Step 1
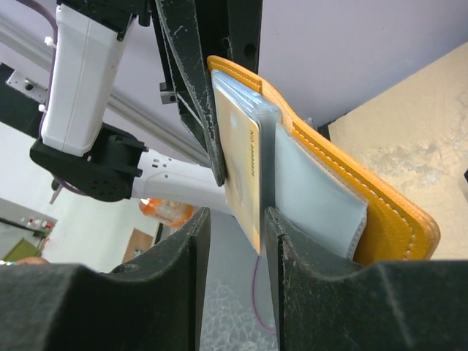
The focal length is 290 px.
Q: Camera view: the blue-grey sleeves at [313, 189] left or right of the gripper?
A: right
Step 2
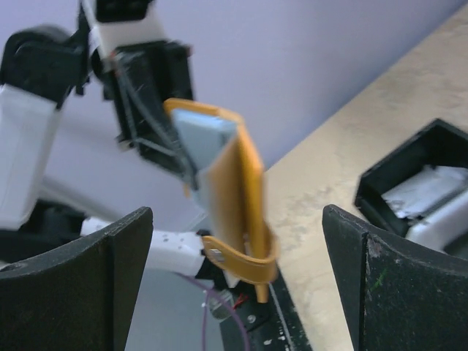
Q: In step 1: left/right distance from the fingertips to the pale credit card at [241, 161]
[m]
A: 0.003 right
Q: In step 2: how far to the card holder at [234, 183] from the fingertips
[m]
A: 0.033
